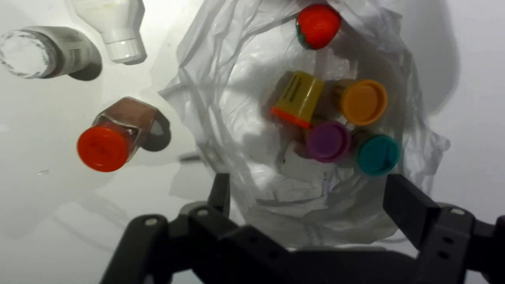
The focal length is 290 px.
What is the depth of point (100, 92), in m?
0.345
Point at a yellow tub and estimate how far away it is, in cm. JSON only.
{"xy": [301, 96], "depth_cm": 32.8}
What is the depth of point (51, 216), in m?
0.401
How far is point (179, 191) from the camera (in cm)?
40.5
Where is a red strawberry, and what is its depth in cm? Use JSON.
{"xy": [319, 25], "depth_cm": 30.1}
